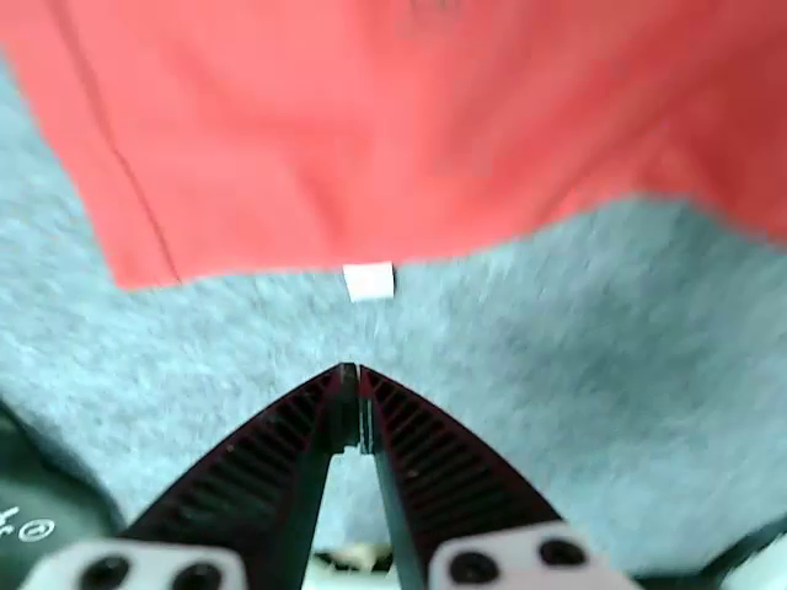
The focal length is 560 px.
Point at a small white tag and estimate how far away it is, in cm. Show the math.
Pixel: (370, 280)
Edges: (346, 283), (395, 280)
Apparent size = sqrt((395 - 346)^2 + (283 - 280)^2) = 49 px
Actual size: about 1.6 cm
Distance from the camera = focal length * actual size / apparent size = 560 * 1.6 / 49 = 18.3 cm
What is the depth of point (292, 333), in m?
0.19
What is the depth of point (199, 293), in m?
0.18
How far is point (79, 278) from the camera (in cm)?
17.6
